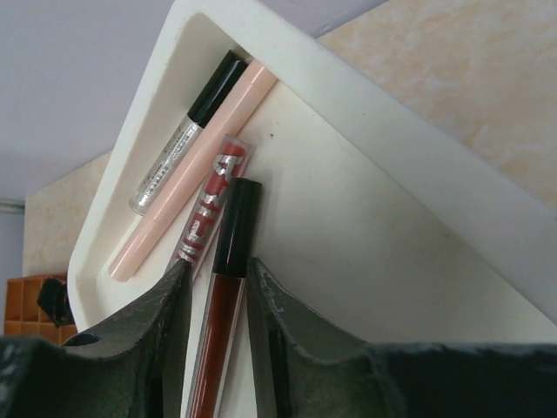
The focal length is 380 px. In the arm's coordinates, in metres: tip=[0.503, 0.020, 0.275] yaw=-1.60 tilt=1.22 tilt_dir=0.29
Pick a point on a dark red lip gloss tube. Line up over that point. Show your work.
Dark red lip gloss tube: at (244, 199)
Where the gripper would land: (220, 263)
Offset right in the picture: about 0.011 m
Offset up in the picture: about 0.024 m
Picture right, in the arm's axes = (cos(yaw), sin(yaw)) = (cos(-1.60), sin(-1.60)) = (-0.029, -1.000)
Picture up, in the arm's axes = (-sin(yaw), cos(yaw)) = (1.000, -0.029)
Move = offset right * picture right + offset up * picture up = 0.011 * (-0.029, -1.000) + 0.024 * (1.000, -0.029) = (0.024, -0.012) m
Target = tip + move = (0.503, 0.020) + (0.024, -0.012) = (0.527, 0.008) m
Distance to move = sqrt(0.024^2 + (-0.012)^2) = 0.027 m
Lined up before the move (within 0.02 m)? 0.027 >= 0.02, so no
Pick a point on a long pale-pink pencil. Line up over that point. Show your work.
Long pale-pink pencil: at (256, 80)
Where the gripper would land: (220, 263)
Offset right in the picture: about 0.020 m
Offset up in the picture: about 0.073 m
Picture right, in the arm's axes = (cos(yaw), sin(yaw)) = (cos(-1.60), sin(-1.60)) = (-0.029, -1.000)
Picture up, in the arm's axes = (-sin(yaw), cos(yaw)) = (1.000, -0.029)
Move = offset right * picture right + offset up * picture up = 0.020 * (-0.029, -1.000) + 0.073 * (1.000, -0.029) = (0.072, -0.022) m
Target = tip + move = (0.503, 0.020) + (0.072, -0.022) = (0.575, -0.002) m
Distance to move = sqrt(0.072^2 + (-0.022)^2) = 0.075 m
Lined up before the move (within 0.02 m)? 0.075 >= 0.02, so no
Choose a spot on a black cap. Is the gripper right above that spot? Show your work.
Black cap: at (231, 69)
Where the gripper would land: (220, 263)
Offset right in the picture: about 0.009 m
Offset up in the picture: about 0.081 m
Picture right, in the arm's axes = (cos(yaw), sin(yaw)) = (cos(-1.60), sin(-1.60)) = (-0.029, -1.000)
Picture up, in the arm's axes = (-sin(yaw), cos(yaw)) = (1.000, -0.029)
Move = offset right * picture right + offset up * picture up = 0.009 * (-0.029, -1.000) + 0.081 * (1.000, -0.029) = (0.081, -0.011) m
Target = tip + move = (0.503, 0.020) + (0.081, -0.011) = (0.584, 0.009) m
Distance to move = sqrt(0.081^2 + (-0.011)^2) = 0.082 m
Lined up (within 0.02 m)? 0.082 >= 0.02, so no
